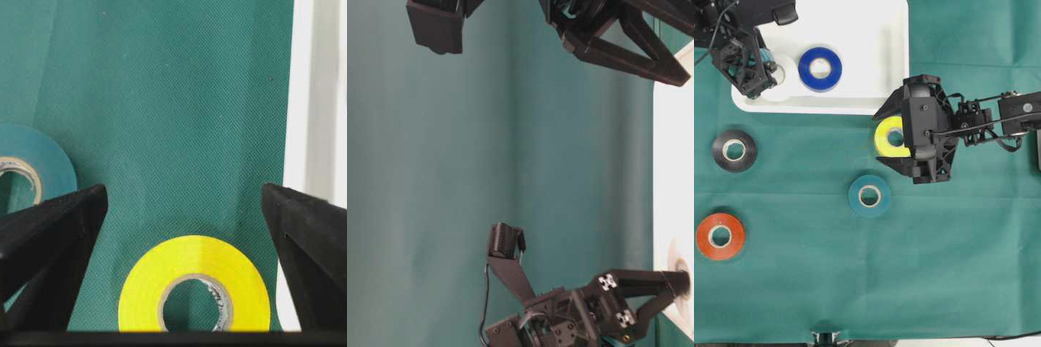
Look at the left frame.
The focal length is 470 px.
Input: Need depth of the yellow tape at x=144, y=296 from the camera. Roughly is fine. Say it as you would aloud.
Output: Twenty-two centimetres
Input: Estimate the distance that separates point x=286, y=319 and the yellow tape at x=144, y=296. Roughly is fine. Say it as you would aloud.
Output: Seven centimetres
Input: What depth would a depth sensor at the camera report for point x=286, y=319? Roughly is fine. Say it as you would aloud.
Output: Twenty centimetres
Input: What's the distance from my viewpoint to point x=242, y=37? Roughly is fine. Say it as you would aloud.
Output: Twenty-eight centimetres
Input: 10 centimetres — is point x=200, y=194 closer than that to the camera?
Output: No
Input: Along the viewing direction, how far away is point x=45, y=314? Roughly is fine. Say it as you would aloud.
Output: Twelve centimetres
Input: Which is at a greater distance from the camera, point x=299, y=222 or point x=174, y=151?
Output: Point x=174, y=151
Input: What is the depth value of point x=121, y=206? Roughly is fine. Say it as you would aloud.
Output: Twenty-five centimetres
